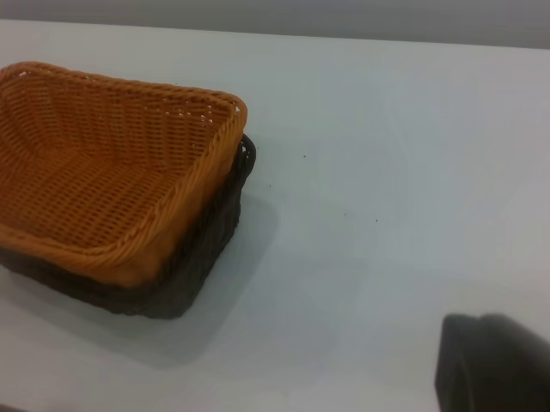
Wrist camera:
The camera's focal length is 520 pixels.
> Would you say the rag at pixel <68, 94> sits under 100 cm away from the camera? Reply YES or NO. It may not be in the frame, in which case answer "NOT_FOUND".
NOT_FOUND
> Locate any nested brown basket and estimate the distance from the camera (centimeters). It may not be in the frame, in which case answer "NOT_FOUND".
<95, 172>, 53.2 cm
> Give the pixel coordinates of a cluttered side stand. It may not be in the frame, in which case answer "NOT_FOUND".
NOT_FOUND
